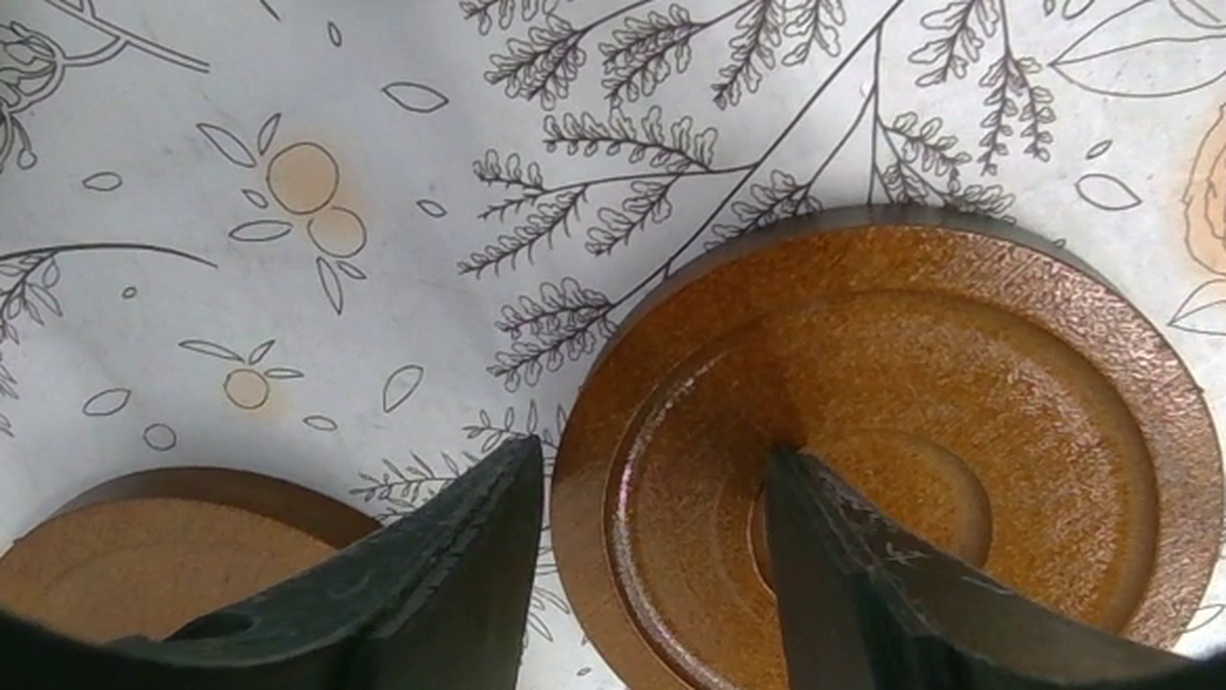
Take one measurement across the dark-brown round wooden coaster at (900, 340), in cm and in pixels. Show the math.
True span ~ 10.5 cm
Opposite edges: (561, 569), (1183, 368)
Span in pixels = sqrt((1183 - 561)**2 + (569 - 368)**2) = 654 px
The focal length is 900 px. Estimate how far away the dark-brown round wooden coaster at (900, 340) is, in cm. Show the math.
Distance from the camera = focal length * true span / span in pixels = 900 * 10.5 / 654 = 14.4 cm
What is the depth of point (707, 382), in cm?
14.3
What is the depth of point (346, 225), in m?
0.15
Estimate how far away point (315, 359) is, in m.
0.16
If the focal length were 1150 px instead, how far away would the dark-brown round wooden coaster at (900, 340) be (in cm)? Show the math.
Distance from the camera = focal length * true span / span in pixels = 1150 * 10.5 / 654 = 18.5 cm
